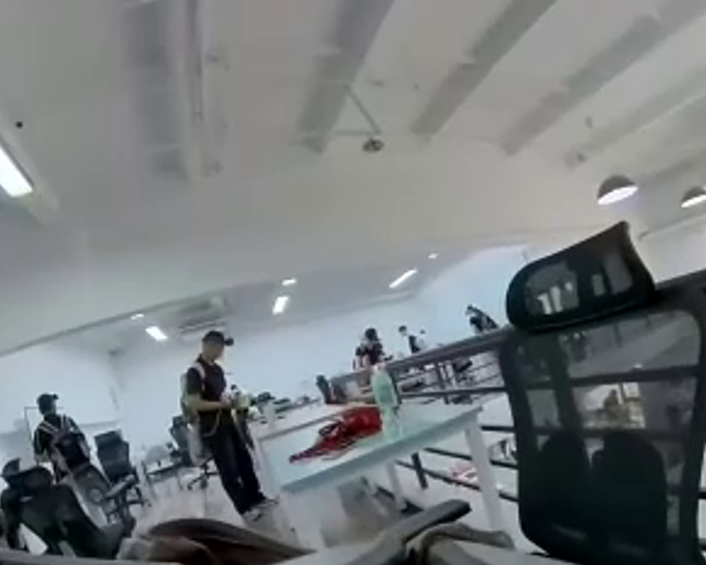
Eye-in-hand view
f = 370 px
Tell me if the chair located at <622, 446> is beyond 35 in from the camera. No
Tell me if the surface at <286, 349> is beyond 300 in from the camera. No
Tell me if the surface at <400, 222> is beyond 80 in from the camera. Yes
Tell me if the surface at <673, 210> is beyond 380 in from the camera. No
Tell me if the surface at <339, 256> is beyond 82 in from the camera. Yes
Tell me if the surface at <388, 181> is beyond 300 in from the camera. No
